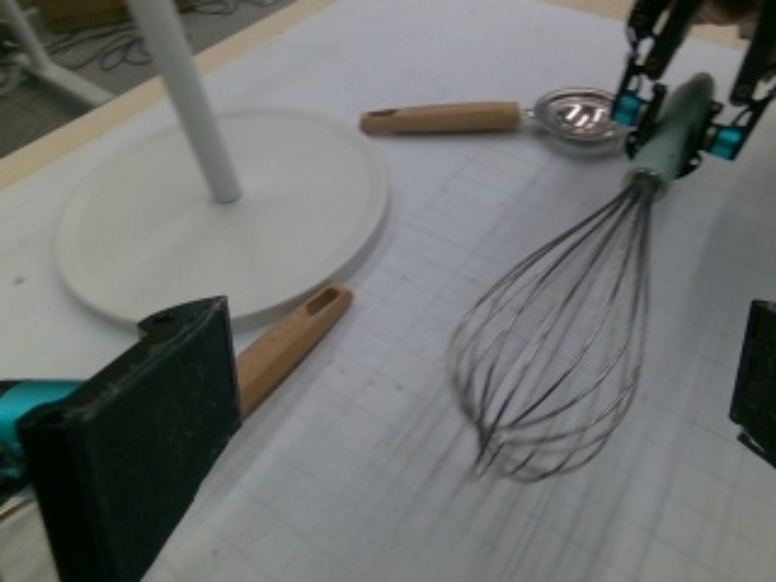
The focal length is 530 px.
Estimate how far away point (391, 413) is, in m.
0.25
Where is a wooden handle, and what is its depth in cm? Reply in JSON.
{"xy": [287, 343], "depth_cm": 25.8}
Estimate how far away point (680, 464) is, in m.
0.23
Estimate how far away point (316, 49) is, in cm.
48.9
